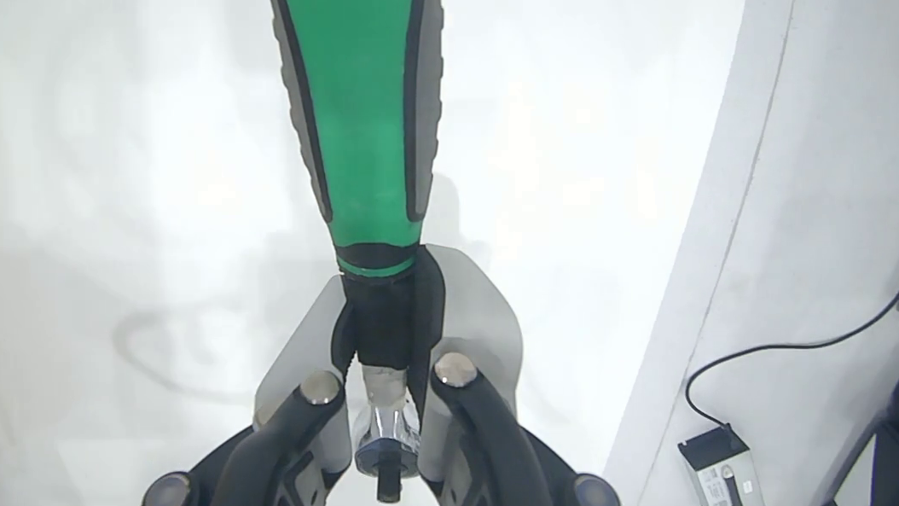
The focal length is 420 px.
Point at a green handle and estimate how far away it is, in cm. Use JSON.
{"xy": [357, 23], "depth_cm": 6.1}
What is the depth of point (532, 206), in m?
0.16
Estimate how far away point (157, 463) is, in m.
0.23
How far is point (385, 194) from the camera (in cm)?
8.4
